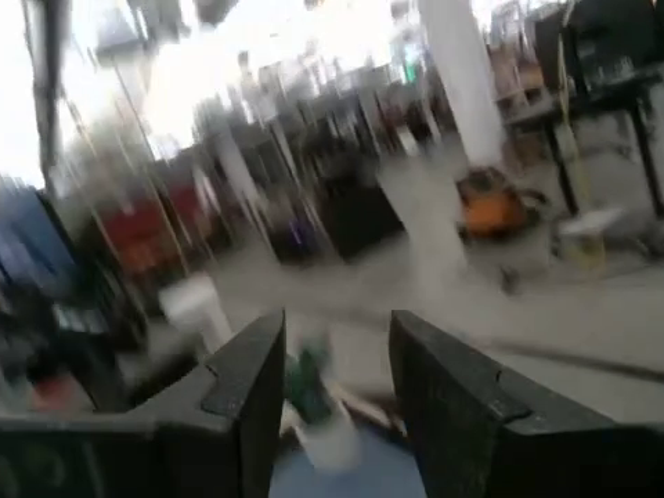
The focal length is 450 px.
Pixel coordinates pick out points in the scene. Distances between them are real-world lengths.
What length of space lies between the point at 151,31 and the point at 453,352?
15.060 feet

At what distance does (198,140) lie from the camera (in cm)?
422.6

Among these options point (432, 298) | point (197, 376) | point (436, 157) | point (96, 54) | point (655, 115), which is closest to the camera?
point (197, 376)

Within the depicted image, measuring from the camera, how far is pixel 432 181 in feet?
16.661

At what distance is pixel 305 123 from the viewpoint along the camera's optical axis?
4.452m

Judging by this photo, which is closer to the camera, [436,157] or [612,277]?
[612,277]

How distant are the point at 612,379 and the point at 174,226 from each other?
12.055 ft

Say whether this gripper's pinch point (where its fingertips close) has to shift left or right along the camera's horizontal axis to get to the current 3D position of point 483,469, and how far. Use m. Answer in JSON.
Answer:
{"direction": "right", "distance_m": 0.021}

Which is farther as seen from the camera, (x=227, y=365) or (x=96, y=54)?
(x=96, y=54)

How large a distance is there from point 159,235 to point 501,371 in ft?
14.837

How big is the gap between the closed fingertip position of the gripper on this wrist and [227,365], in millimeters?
40

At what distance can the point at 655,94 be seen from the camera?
236.4 centimetres

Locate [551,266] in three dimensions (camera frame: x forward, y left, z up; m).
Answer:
(2.857, -1.329, -0.105)

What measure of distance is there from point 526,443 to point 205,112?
452.7cm

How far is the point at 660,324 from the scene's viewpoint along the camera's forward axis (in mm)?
2104

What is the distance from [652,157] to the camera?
2535 mm

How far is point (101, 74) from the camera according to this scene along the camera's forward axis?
3.803 metres

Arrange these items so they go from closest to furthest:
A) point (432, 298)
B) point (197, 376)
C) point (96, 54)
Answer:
point (197, 376) → point (432, 298) → point (96, 54)

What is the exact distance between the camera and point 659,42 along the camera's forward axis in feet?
7.373

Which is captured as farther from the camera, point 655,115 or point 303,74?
point 303,74

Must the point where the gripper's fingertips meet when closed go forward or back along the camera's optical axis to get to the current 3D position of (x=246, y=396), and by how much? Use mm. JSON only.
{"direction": "back", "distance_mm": 45}

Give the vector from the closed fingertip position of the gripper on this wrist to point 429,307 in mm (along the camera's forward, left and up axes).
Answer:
(2771, -602, -349)

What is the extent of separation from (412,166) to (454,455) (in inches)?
197.84

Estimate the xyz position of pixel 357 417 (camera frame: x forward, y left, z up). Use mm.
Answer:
(792, -43, -295)

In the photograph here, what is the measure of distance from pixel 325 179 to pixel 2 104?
268.4cm

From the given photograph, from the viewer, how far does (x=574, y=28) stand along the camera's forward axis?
243.9 centimetres

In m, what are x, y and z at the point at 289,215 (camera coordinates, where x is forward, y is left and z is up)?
(4.550, 0.438, 0.345)
